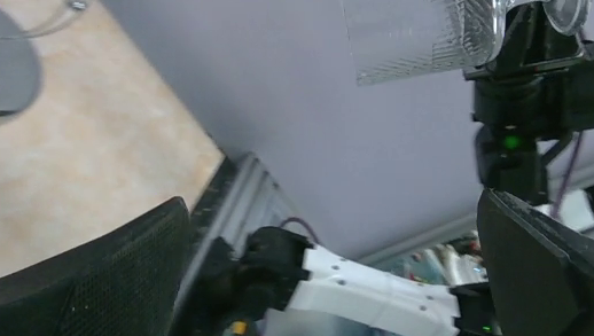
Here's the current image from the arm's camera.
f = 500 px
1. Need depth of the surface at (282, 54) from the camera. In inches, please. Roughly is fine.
31
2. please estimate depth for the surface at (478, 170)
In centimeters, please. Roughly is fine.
45
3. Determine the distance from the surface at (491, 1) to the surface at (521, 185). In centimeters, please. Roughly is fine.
24
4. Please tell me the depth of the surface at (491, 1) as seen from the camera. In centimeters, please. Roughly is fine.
22
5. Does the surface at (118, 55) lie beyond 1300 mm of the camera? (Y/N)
N
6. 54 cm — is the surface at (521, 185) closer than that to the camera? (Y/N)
Y
